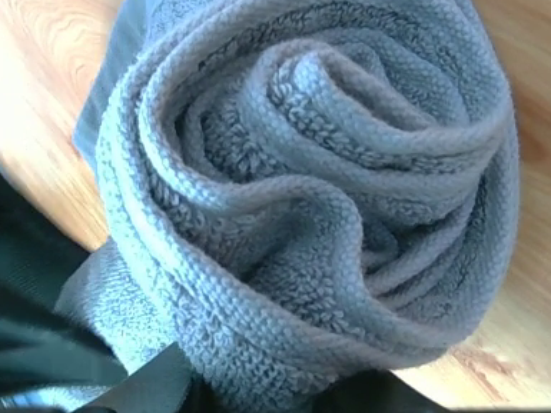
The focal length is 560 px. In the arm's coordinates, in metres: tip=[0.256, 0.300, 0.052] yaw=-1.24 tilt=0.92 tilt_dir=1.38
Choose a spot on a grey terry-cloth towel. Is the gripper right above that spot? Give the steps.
Grey terry-cloth towel: pixel (295, 135)
Going straight down, the gripper lands at: (366, 265)
Error right in the picture ≈ 0.024 m (measured in the arm's xy plane; from this camera angle, the point appears left of the landing spot)
Error up in the picture ≈ 0.057 m
Picture right, in the arm's axes = (cos(yaw), sin(yaw)) = (cos(-1.24), sin(-1.24)) = (0.325, -0.946)
Picture up, in the arm's axes = (-sin(yaw), cos(yaw)) = (0.946, 0.325)
Move = error right * picture right + error up * picture up = 0.024 * (0.325, -0.946) + 0.057 * (0.946, 0.325) = (0.062, -0.004) m
Goal = tip + move = (0.256, 0.300) + (0.062, -0.004) = (0.318, 0.296) m
Length of the move = sqrt(0.062^2 + (-0.004)^2) = 0.062 m
Lined up (within 0.02 m)? 0.062 >= 0.02, so no
